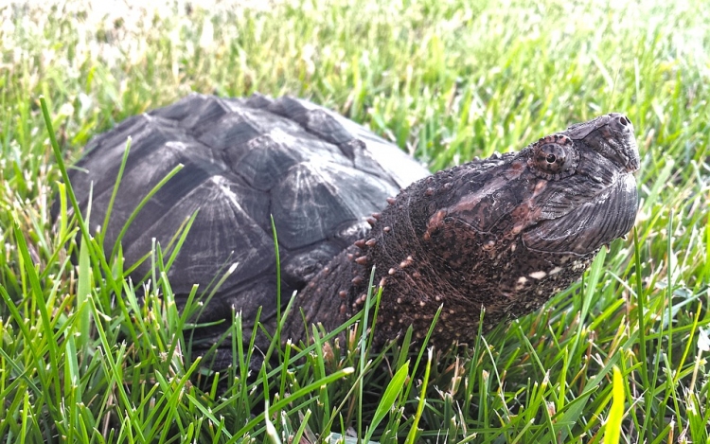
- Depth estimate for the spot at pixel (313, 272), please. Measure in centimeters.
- Roughly 57.2 centimeters.
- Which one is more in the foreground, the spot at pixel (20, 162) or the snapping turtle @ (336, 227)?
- The snapping turtle @ (336, 227).
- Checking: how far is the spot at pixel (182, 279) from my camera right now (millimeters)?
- Roughly 598 millimeters.
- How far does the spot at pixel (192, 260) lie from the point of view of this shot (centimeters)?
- Roughly 59.8 centimeters.
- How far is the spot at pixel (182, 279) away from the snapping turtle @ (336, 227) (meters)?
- Roughly 0.102 meters.
